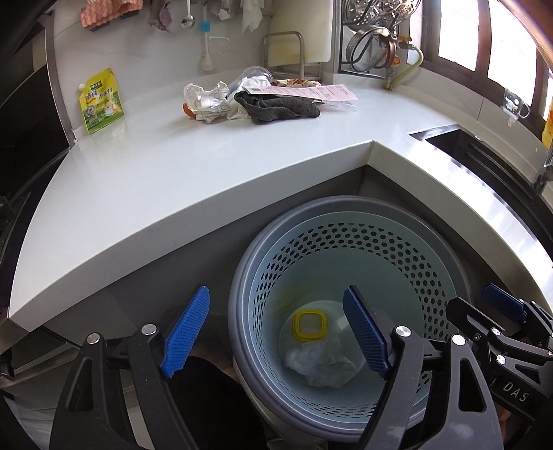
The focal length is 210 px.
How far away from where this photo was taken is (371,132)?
24.8cm

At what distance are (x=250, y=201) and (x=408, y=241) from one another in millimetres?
214

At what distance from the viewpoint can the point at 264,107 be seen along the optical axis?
240mm

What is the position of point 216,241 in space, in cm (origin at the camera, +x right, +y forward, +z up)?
(-5.8, 19.8, -1.0)

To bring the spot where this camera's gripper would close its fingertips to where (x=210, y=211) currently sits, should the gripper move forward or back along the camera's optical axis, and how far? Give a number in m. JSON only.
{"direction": "forward", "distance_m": 0.034}

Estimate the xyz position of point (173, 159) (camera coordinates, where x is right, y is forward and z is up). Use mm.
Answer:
(-111, 200, 78)

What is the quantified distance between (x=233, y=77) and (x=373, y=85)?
1.606 ft

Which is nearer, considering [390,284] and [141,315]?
[141,315]

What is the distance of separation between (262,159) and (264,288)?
0.146 metres

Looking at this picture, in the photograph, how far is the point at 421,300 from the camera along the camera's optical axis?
0.241 meters

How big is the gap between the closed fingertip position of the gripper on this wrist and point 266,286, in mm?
122

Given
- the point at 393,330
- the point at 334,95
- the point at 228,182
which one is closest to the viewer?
the point at 393,330

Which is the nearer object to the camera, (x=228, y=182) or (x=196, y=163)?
(x=228, y=182)

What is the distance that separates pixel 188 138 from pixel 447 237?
347 millimetres

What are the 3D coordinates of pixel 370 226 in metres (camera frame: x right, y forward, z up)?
(0.128, 0.269, 0.007)

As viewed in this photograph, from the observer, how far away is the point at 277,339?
0.359 metres

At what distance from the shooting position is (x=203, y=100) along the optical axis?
22.9 centimetres

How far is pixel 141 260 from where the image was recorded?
15.0 centimetres

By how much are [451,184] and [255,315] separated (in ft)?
0.867

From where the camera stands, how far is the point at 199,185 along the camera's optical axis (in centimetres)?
16.5

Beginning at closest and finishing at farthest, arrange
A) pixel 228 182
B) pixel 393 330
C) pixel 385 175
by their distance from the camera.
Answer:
pixel 393 330, pixel 228 182, pixel 385 175

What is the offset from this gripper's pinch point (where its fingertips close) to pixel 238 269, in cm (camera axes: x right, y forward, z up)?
(-3.5, 6.1, 0.0)

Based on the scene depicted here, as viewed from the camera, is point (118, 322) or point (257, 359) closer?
point (257, 359)

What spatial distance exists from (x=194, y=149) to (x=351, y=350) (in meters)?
0.418

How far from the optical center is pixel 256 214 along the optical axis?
20.7cm

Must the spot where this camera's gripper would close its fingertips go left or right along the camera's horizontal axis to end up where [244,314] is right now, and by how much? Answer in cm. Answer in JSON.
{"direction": "left", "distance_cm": 2.7}

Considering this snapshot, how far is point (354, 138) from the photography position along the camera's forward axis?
0.226 meters
